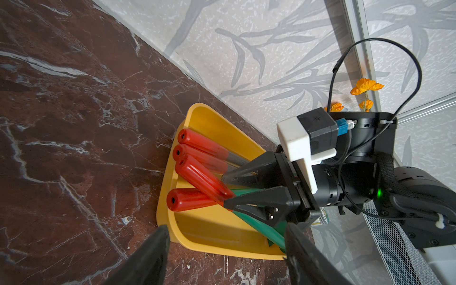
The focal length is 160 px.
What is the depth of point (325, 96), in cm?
59.5
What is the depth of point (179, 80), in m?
0.42
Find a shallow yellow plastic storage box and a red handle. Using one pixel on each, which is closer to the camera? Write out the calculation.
Shallow yellow plastic storage box: at (208, 230), depth ≈ 30.9 cm
Red handle: at (184, 199), depth ≈ 18.9 cm
Compare the depths: 18.9 < 30.9
Answer: red handle
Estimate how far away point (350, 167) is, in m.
0.22
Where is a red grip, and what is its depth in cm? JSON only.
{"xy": [189, 138], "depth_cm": 23.6}
